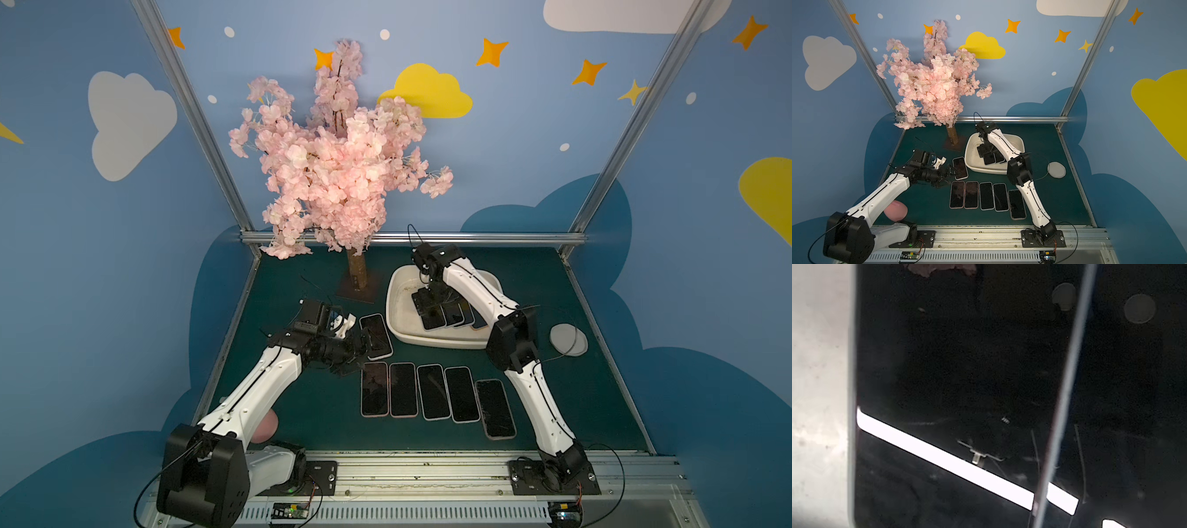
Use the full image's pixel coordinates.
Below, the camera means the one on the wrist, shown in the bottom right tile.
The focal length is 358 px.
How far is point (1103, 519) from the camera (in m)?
0.143
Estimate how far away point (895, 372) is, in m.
0.125
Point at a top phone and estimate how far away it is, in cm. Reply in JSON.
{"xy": [974, 333], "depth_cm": 12.1}
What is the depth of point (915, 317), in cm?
11.9
